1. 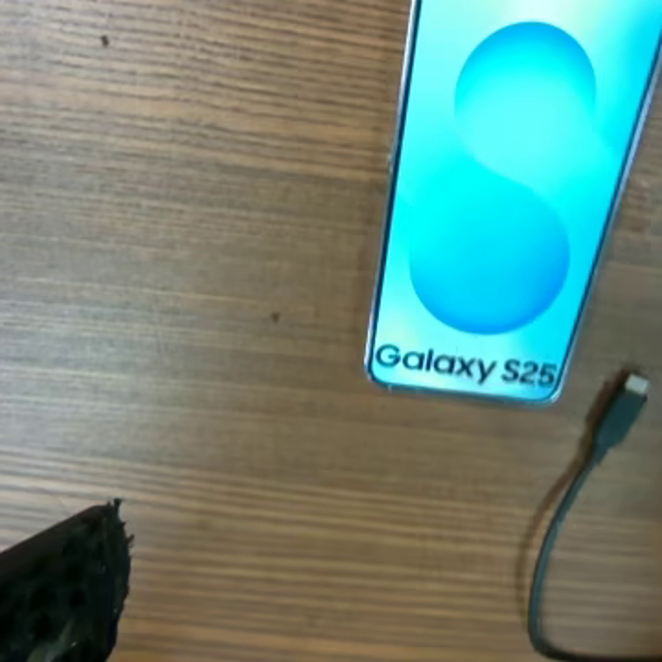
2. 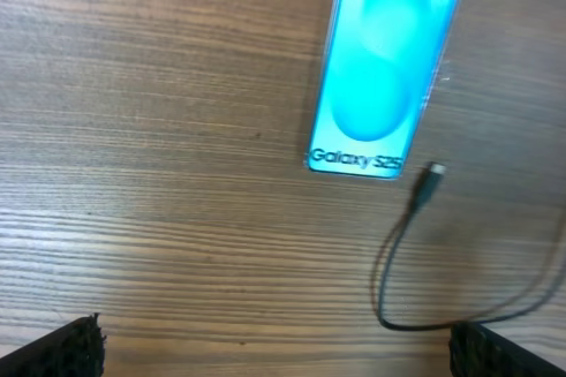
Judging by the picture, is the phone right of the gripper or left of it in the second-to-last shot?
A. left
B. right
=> B.
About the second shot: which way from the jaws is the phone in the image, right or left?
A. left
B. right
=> B.
